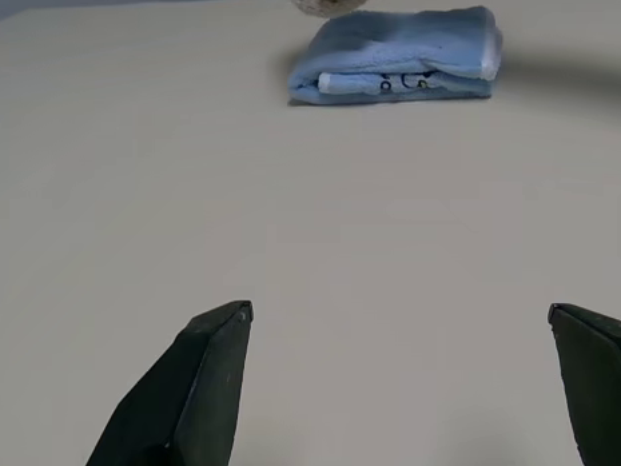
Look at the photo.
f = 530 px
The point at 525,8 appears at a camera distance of 62.7cm.
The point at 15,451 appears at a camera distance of 22.6cm.
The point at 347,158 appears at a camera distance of 39.2cm.
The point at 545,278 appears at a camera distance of 24.8cm.
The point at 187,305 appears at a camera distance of 28.6cm.
